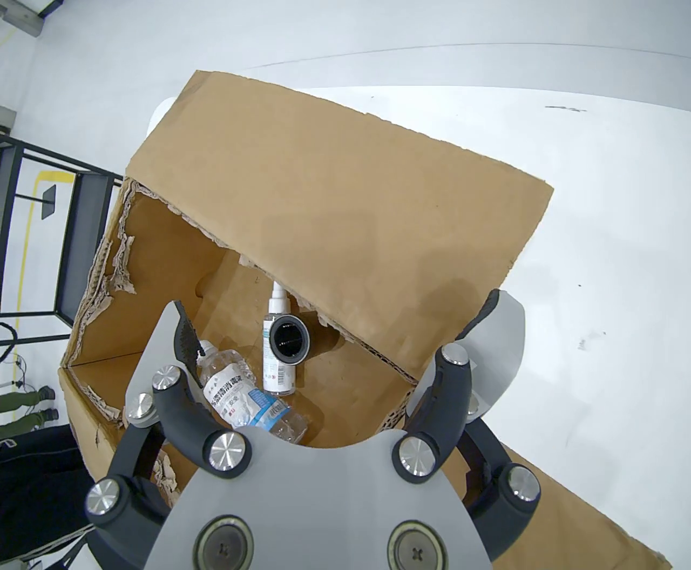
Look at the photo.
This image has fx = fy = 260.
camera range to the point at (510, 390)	24.3 cm
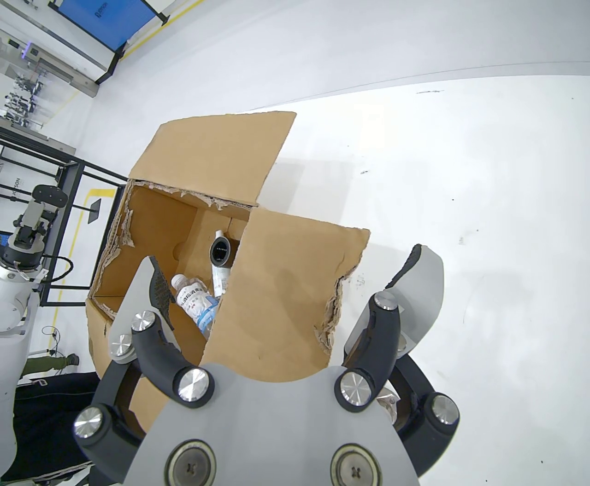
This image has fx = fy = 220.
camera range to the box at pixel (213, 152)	31.1 cm
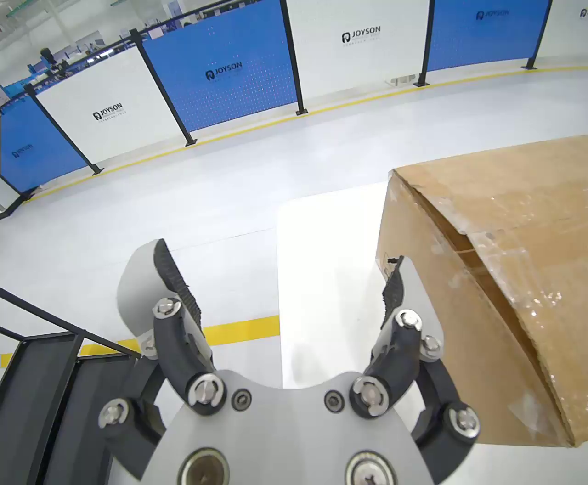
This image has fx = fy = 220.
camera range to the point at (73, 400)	101.2 cm
